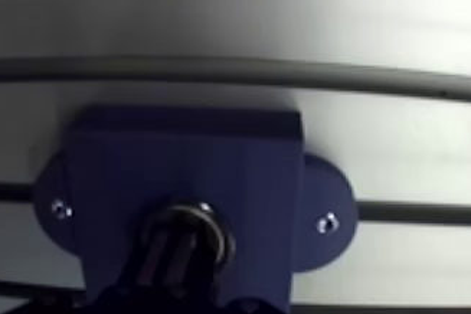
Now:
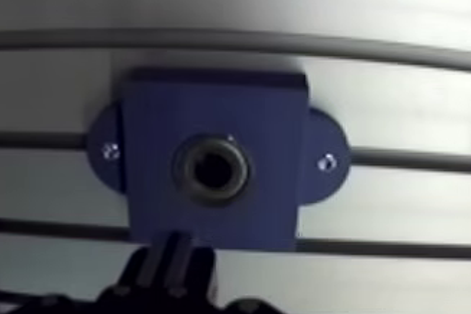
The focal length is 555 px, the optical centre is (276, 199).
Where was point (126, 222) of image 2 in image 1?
[81, 284]
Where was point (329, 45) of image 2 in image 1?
[331, 74]
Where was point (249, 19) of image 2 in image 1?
[231, 43]
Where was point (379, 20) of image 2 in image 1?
[395, 42]
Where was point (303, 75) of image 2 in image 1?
[296, 113]
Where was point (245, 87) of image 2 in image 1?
[221, 134]
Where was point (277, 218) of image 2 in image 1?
[266, 286]
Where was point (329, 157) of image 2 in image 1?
[330, 217]
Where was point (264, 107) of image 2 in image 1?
[246, 160]
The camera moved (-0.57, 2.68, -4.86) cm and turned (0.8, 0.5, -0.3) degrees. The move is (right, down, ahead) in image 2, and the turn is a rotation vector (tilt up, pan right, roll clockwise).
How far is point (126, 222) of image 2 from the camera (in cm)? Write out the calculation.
Same point in image 1: (81, 284)
Lens distortion: too large to triangulate
Depth by eye ≈ 26.9 cm
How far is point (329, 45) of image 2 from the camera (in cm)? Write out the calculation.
Same point in image 1: (331, 74)
Lens distortion: too large to triangulate
Depth by eye ≈ 23.3 cm
